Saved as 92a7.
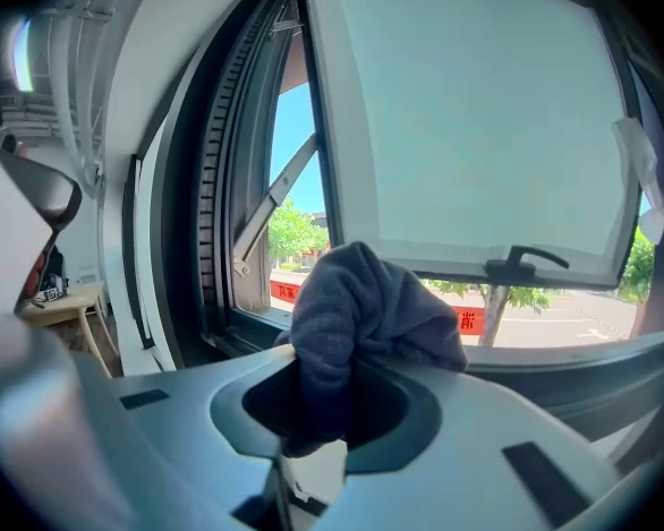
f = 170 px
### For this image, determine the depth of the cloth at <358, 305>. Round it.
9 centimetres

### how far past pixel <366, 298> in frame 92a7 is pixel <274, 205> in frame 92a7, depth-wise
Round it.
14 centimetres

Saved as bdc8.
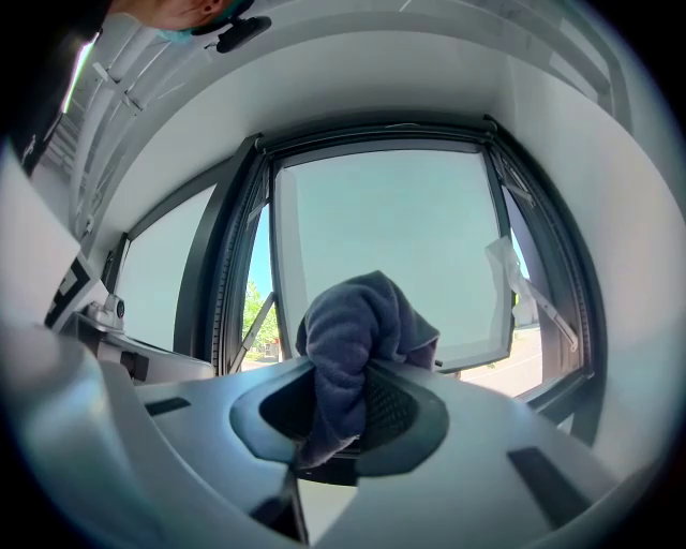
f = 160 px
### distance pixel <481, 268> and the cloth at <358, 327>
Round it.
57 centimetres

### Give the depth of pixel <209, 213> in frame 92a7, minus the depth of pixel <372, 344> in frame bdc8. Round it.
5 centimetres

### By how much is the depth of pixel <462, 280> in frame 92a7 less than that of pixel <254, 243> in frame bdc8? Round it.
14 centimetres

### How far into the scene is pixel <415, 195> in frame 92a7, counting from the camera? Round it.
31 centimetres

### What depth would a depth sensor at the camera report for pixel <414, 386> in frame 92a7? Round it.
6 centimetres

